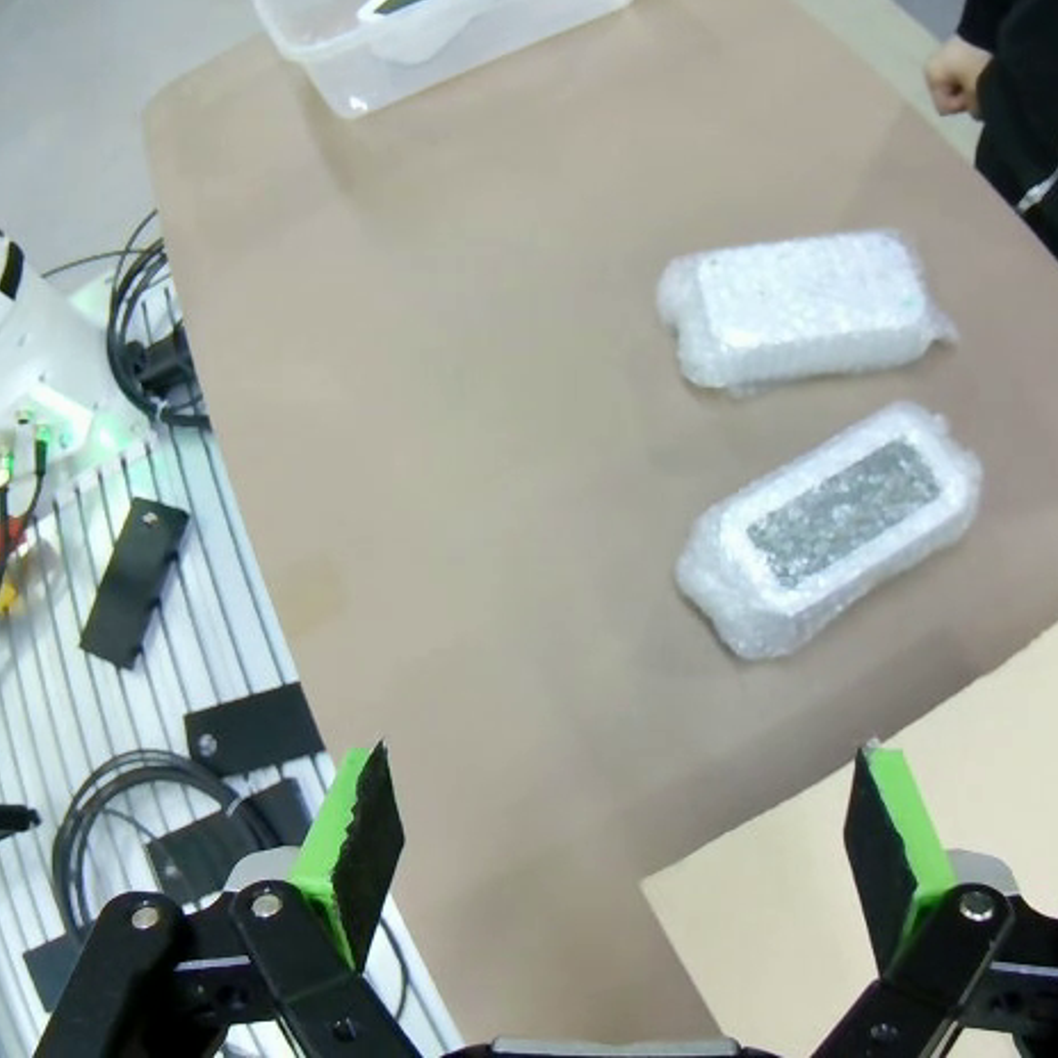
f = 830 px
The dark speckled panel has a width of 4.0 centimeters.
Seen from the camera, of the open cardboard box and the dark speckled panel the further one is the dark speckled panel.
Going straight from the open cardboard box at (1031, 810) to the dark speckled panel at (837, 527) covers 17.8 centimeters.
